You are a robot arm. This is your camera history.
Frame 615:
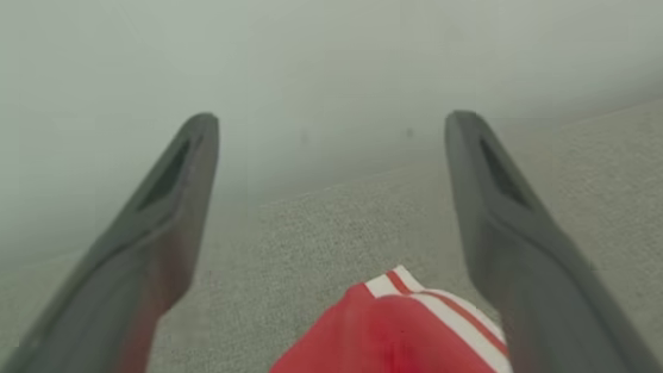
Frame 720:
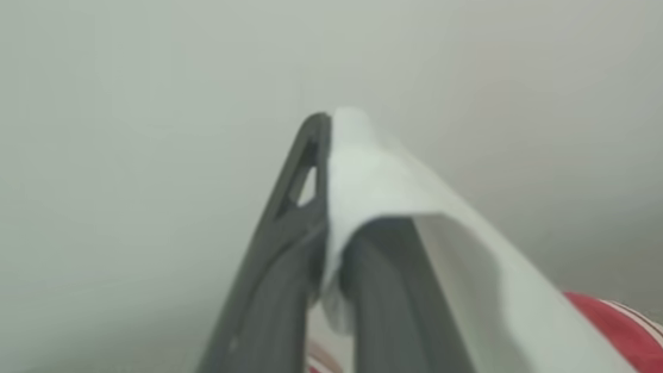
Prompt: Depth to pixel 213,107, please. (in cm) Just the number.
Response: 50.9

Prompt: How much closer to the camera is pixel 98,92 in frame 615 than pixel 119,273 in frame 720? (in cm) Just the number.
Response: 20.5

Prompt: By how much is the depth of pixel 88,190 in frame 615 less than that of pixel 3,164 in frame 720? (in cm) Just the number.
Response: 9.0

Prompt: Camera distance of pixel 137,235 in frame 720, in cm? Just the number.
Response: 55.7

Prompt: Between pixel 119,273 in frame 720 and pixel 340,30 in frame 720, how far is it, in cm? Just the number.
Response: 31.9

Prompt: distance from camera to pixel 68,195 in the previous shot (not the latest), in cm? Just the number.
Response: 41.1

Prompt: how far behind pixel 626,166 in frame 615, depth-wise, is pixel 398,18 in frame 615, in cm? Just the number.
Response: 6.7

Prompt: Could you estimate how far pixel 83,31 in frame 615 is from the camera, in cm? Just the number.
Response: 33.9

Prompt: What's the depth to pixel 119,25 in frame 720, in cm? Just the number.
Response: 46.4

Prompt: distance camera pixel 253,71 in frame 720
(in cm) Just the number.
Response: 49.9

